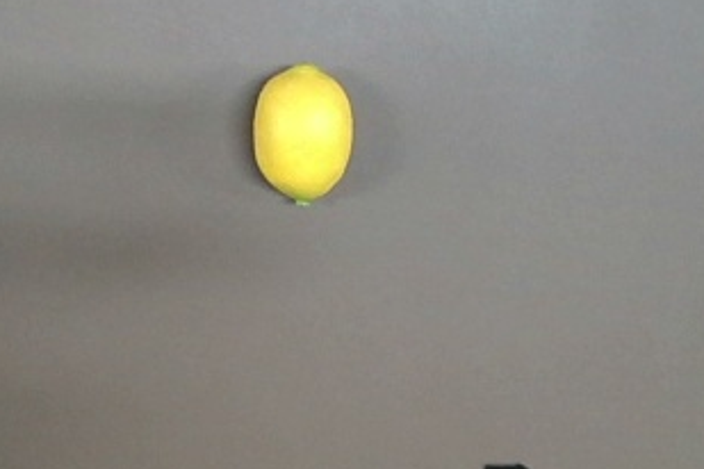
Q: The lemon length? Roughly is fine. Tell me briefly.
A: 8 cm.
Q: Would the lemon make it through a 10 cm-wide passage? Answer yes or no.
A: Yes.
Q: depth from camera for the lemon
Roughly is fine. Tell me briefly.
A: It's roughly 52 cm from the lens.
